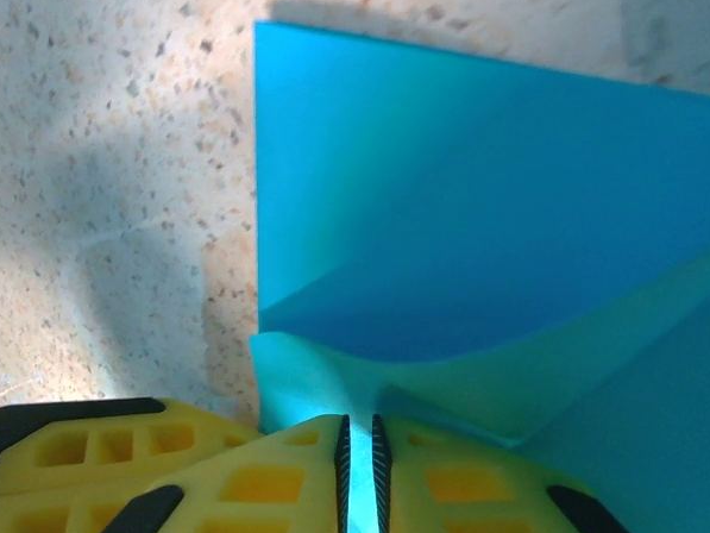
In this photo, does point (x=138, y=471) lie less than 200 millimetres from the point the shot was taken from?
yes
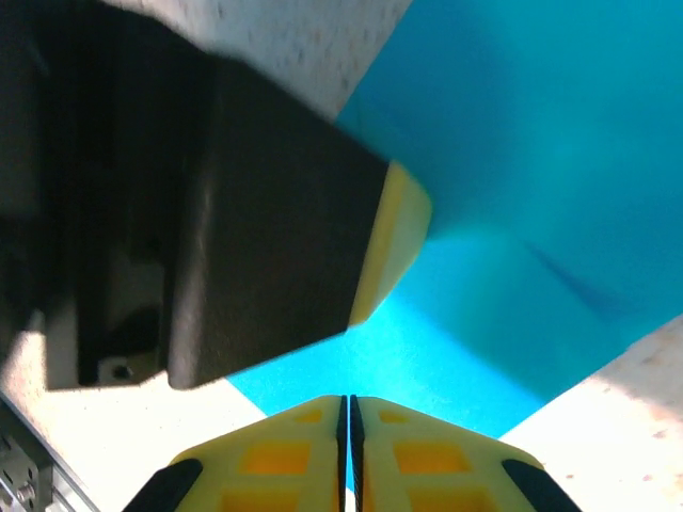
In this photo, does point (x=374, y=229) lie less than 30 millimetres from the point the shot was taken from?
no
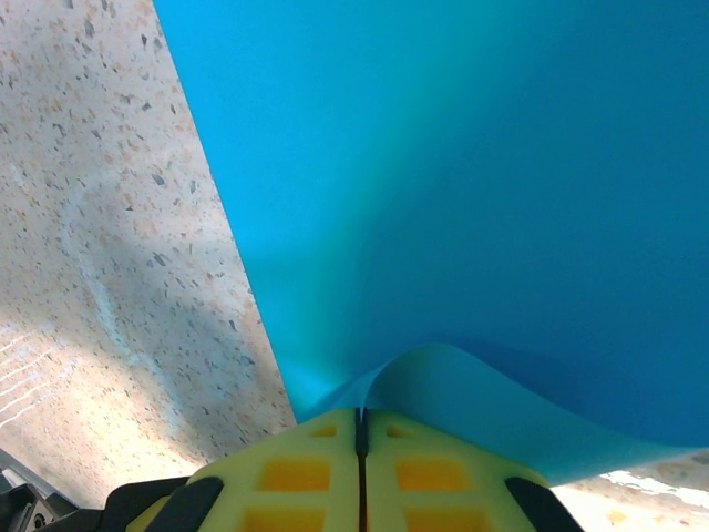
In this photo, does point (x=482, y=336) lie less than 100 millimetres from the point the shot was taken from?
yes
